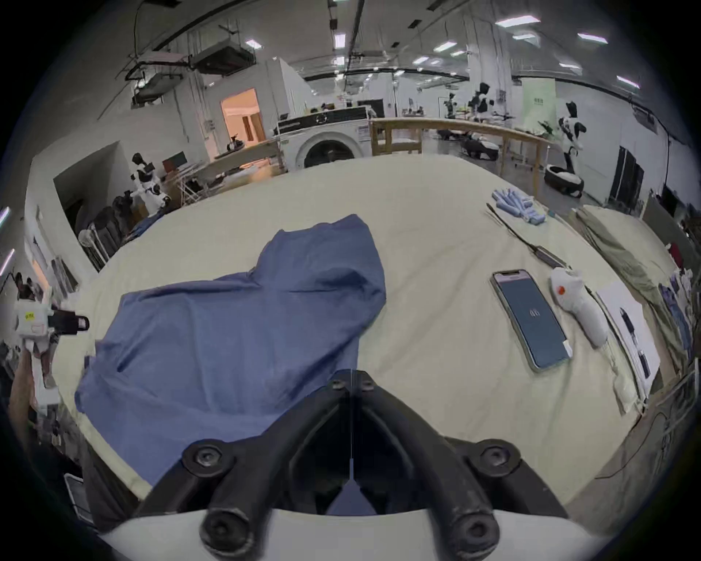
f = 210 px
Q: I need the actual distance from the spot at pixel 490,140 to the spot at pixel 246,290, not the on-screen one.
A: The distance of the spot at pixel 490,140 from the spot at pixel 246,290 is about 489.1 cm.
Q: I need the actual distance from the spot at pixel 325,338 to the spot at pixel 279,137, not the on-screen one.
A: The distance of the spot at pixel 325,338 from the spot at pixel 279,137 is about 143.1 cm.
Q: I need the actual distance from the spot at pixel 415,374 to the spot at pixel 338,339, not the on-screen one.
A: The distance of the spot at pixel 415,374 from the spot at pixel 338,339 is about 8.0 cm.
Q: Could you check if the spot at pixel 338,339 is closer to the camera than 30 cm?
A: yes
